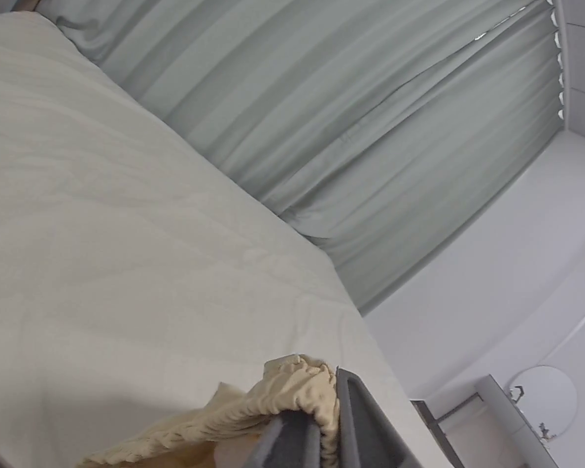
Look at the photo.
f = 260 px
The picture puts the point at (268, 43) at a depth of 0.92 m.
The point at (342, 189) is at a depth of 1.41 m.
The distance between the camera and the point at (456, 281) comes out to 1.77 m.
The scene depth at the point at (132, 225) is 0.45 m.
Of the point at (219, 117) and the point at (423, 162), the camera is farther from the point at (423, 162).
